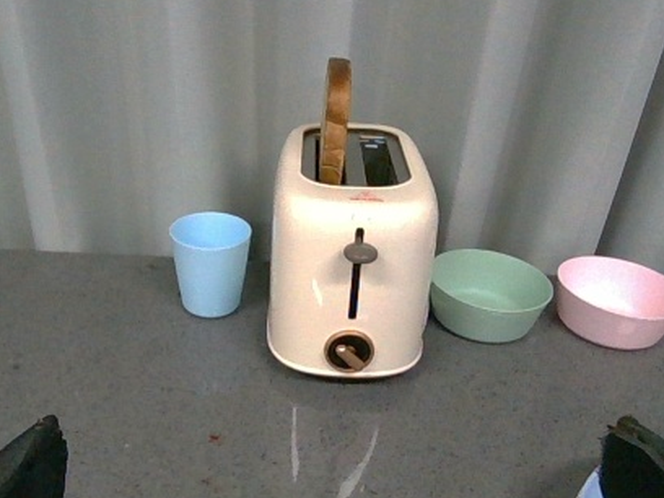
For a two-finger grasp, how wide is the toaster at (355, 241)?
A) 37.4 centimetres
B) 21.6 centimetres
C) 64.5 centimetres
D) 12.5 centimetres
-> D)
